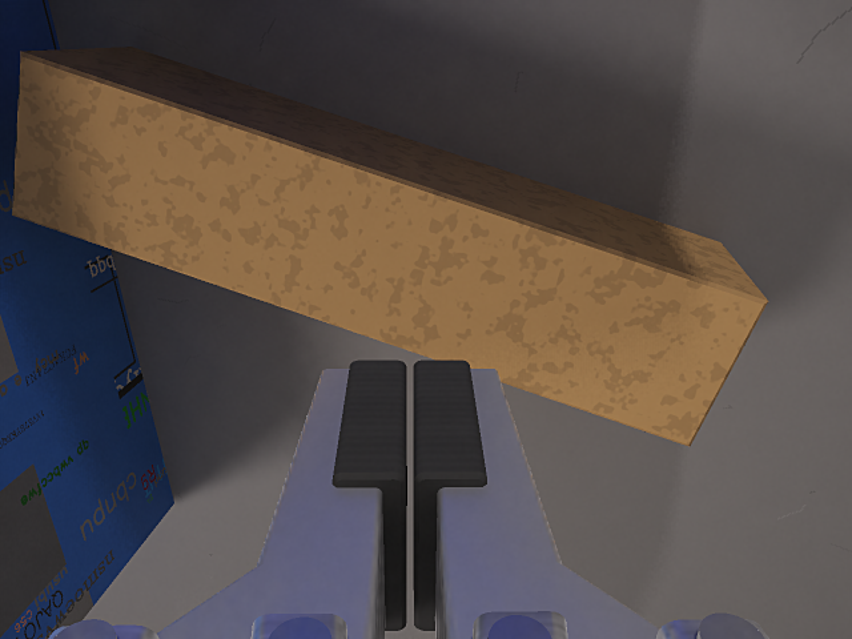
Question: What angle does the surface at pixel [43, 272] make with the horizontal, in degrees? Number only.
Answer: 90

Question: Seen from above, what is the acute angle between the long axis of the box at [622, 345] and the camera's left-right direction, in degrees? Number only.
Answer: 17

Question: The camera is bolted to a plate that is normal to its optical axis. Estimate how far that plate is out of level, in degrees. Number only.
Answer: 24

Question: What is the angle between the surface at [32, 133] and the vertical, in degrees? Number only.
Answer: 90

